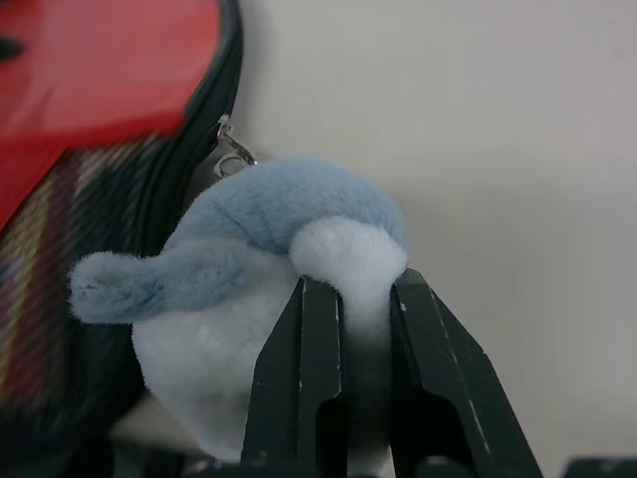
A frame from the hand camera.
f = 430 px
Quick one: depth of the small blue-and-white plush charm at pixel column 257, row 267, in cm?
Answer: 9.1 cm.
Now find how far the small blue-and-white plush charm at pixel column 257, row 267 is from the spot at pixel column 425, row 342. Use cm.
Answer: 4.0 cm.
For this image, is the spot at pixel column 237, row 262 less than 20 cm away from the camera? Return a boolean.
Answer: True
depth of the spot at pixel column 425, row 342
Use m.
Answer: 0.067 m.
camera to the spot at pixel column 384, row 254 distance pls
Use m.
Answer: 0.082 m.
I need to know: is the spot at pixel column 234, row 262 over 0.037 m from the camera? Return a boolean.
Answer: True
